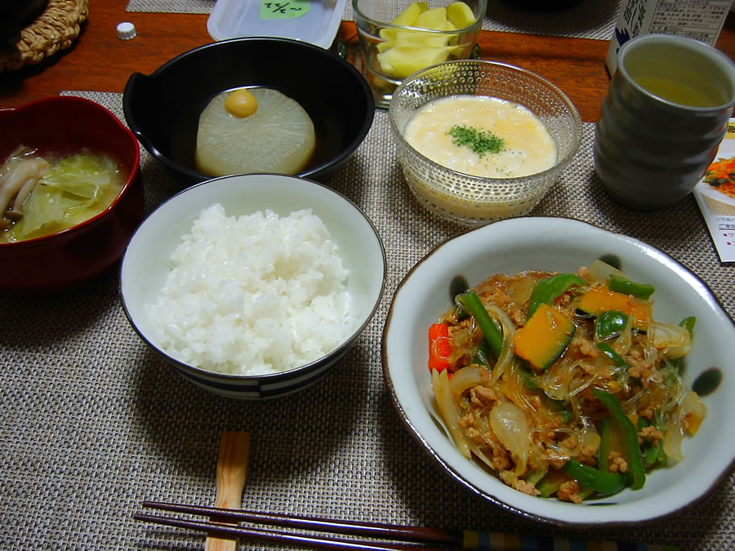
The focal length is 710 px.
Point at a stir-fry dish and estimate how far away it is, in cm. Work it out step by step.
Pixel: (563, 382)
Edge pixels: (429, 340), (701, 419)
Apparent size = sqrt((701 - 429)**2 + (419 - 340)**2) = 283 px
Real size ~ 11.6 cm
Depth = focal length * real size / apparent size = 710 * 11.6 / 283 = 29.1 cm
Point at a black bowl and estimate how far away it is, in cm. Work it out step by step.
Pixel: (242, 67)
Edge pixels: (122, 104), (372, 96)
Apparent size = sqrt((372 - 122)**2 + (104 - 96)**2) = 250 px
Real size ~ 14.9 cm
Depth = focal length * real size / apparent size = 710 * 14.9 / 250 = 42.3 cm
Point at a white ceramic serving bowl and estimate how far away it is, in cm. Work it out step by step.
Pixel: (238, 203)
Edge pixels: (120, 274), (385, 257)
Apparent size = sqrt((385 - 120)**2 + (274 - 257)**2) = 266 px
Real size ~ 12.3 cm
Depth = focal length * real size / apparent size = 710 * 12.3 / 266 = 32.8 cm
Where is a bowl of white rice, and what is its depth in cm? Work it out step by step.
Pixel: (252, 282)
Edge pixels: (122, 296), (385, 267)
Apparent size = sqrt((385 - 122)**2 + (296 - 267)**2) = 265 px
Real size ~ 11.9 cm
Depth = focal length * real size / apparent size = 710 * 11.9 / 265 = 31.9 cm
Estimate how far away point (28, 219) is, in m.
0.341
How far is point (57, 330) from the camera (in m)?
0.347
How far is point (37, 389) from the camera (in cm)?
32.7
